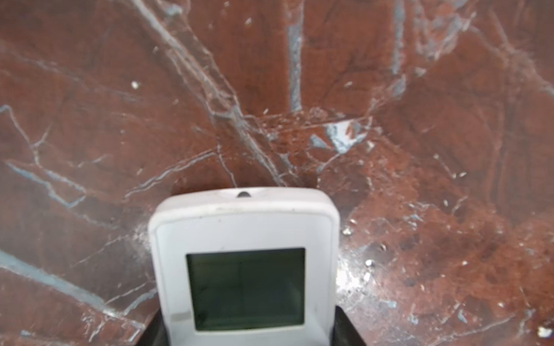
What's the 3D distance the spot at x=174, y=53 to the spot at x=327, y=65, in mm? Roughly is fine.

about 45 millimeters

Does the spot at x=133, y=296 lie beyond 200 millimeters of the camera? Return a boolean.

false

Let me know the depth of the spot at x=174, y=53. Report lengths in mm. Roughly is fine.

about 72 millimeters

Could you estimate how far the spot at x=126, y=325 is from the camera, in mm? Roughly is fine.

about 94 millimeters

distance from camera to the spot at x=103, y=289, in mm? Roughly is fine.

about 89 millimeters

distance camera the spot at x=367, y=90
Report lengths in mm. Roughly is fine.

about 82 millimeters

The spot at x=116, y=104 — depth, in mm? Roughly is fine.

about 74 millimeters

